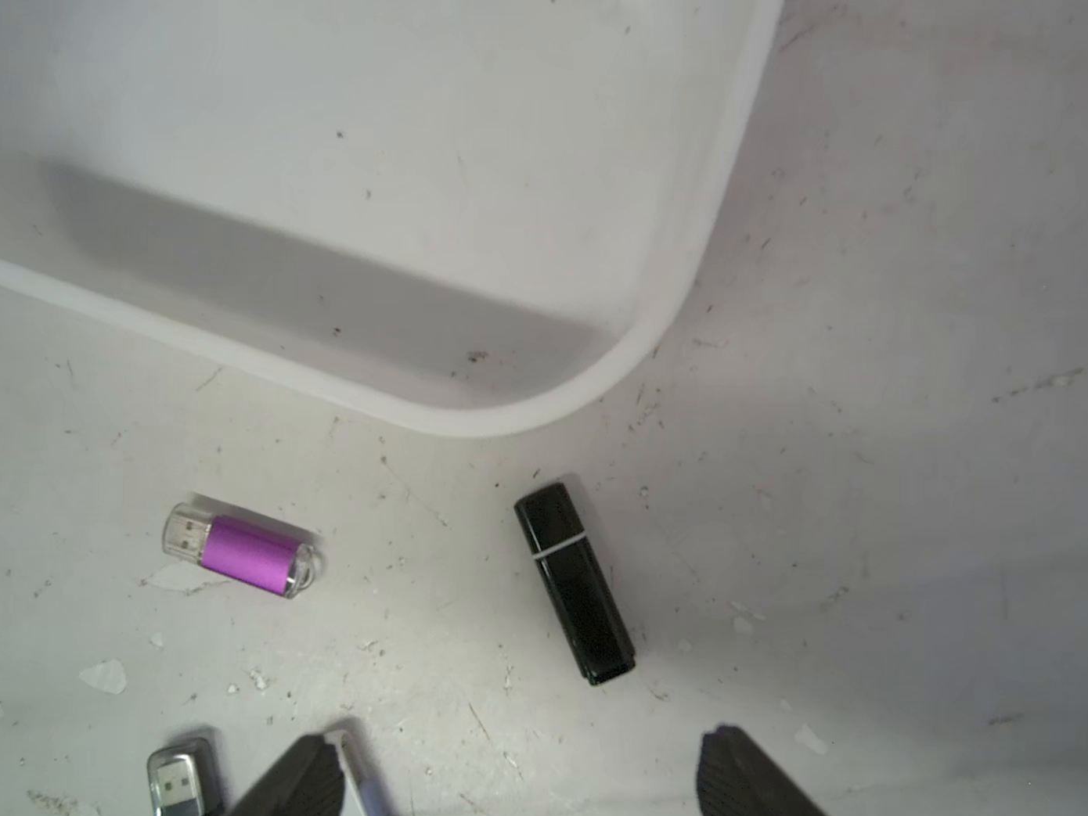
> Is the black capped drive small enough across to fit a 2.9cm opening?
Yes
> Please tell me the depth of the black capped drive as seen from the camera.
16.2cm
